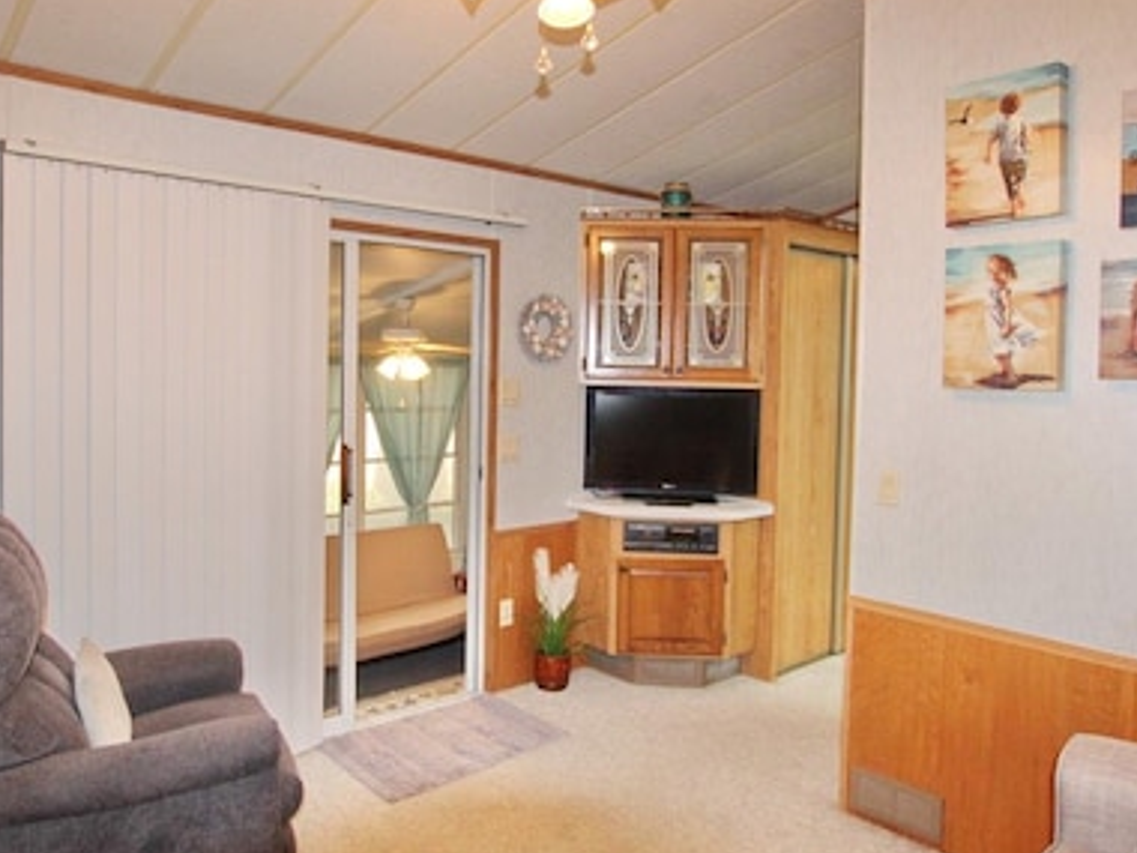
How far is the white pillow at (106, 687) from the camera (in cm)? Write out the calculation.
Edges: (82, 641), (115, 746)
True span ~ 28.1 cm
Span in the image = sqrt((115 - 82)**2 + (746 - 641)**2) = 110 px
Focal length ~ 900 px
Distance = focal length * true span / span in the image = 900 * 28.1 / 110 = 229.9 cm
